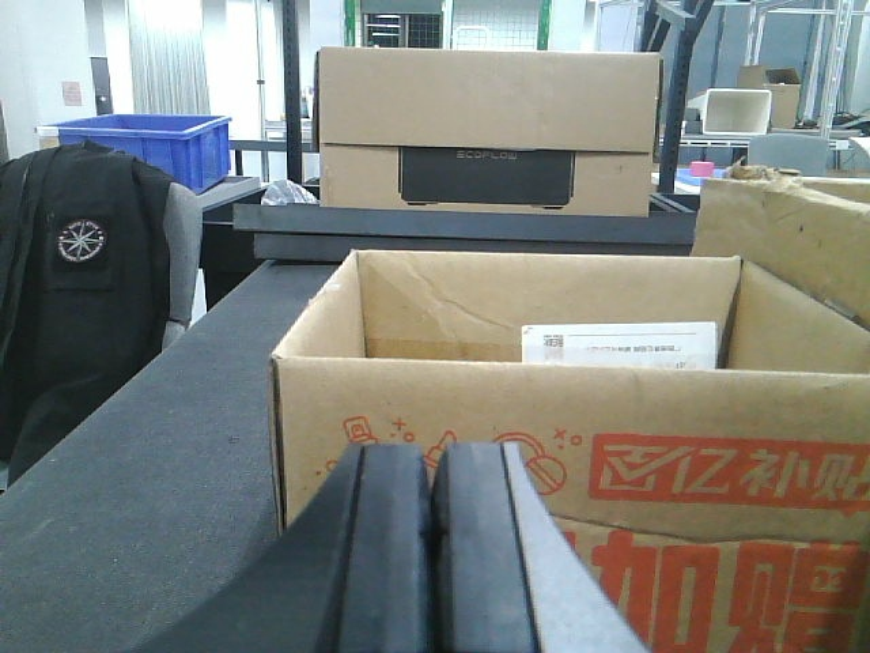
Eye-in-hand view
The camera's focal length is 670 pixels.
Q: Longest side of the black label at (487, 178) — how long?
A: About 256 mm
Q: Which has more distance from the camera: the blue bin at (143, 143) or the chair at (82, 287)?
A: The blue bin
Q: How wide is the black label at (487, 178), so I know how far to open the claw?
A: About 79 mm
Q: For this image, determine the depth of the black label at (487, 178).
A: About 995 mm
